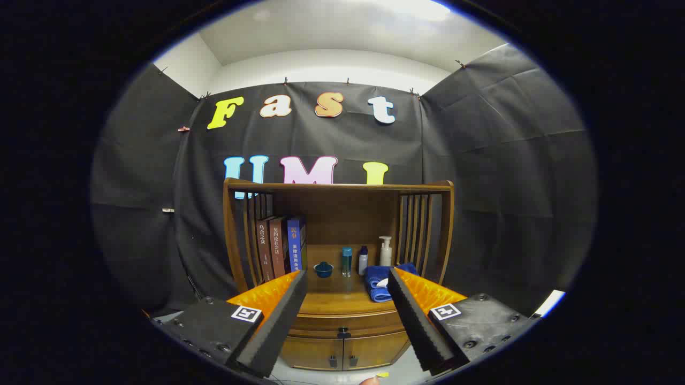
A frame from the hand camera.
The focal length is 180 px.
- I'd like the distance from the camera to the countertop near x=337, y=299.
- 49.7 centimetres.
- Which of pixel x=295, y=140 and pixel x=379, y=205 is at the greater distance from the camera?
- Pixel x=295, y=140.
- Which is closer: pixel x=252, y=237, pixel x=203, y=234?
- Pixel x=252, y=237.
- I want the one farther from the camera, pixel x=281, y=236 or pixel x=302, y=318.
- Pixel x=281, y=236.
